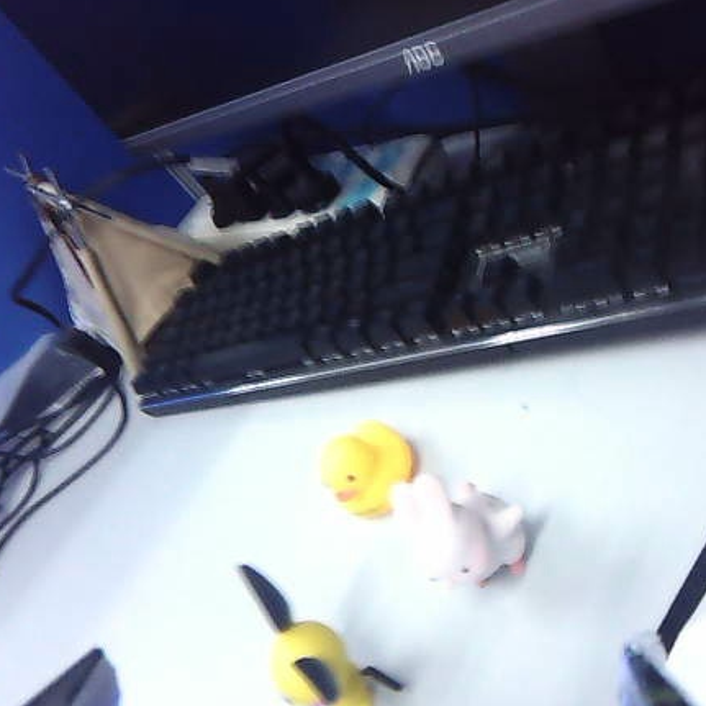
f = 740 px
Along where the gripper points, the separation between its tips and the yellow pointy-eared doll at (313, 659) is 4 inches.
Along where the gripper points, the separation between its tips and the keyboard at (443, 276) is 12 inches.
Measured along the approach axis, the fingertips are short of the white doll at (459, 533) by 5 inches.
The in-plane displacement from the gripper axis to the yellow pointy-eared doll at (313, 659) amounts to 1 inch left and 6 inches down.
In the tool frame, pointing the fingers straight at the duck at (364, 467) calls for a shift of 1 inch left and 6 inches down.
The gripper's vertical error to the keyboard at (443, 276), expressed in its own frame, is 4 inches down.
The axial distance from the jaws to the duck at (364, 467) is 8 inches.
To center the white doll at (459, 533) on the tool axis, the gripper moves 1 inch right and 4 inches down.
